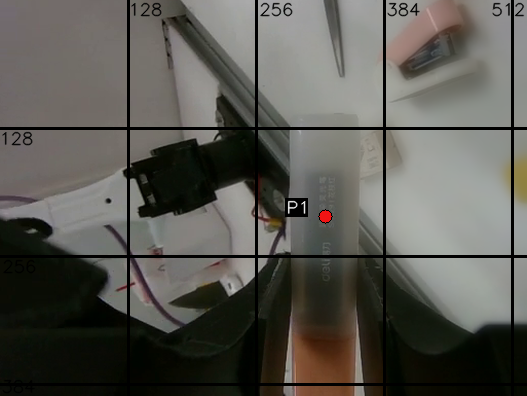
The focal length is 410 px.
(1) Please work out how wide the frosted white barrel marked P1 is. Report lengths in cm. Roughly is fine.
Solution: 2 cm
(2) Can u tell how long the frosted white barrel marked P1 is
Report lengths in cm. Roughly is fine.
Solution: 7 cm
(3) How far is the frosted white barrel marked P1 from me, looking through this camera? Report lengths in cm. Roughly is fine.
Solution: 13 cm
